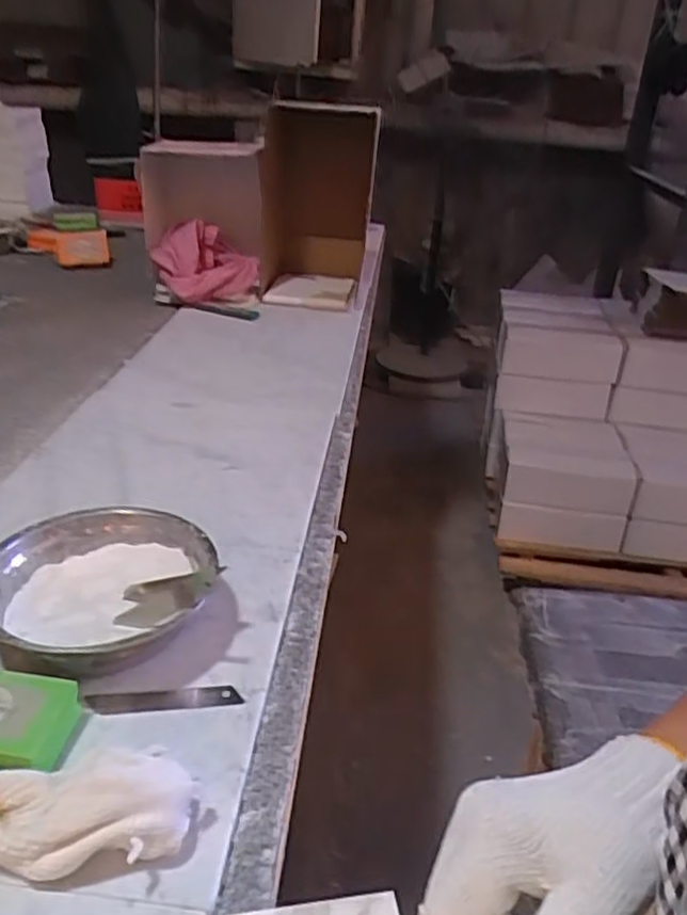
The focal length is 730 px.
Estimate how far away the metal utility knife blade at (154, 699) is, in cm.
48.5
